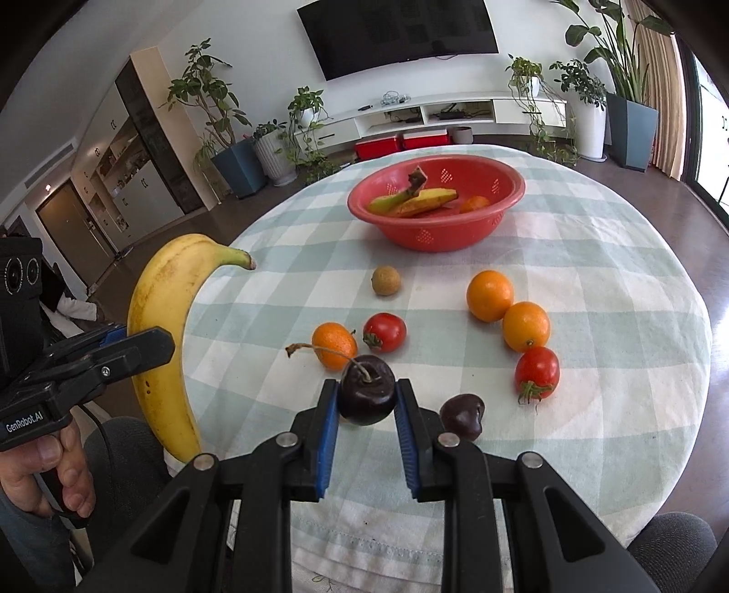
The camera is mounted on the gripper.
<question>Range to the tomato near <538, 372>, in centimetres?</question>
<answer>13.8 centimetres</answer>
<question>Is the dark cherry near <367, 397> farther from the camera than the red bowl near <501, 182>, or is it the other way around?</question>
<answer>The red bowl</answer>
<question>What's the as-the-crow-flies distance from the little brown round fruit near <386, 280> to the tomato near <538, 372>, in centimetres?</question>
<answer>14.4 centimetres</answer>
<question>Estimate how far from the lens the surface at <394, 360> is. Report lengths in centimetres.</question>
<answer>20.4 centimetres</answer>
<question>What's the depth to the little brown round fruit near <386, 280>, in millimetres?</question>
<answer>238 millimetres</answer>
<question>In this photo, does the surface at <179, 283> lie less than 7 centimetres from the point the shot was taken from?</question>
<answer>Nope</answer>
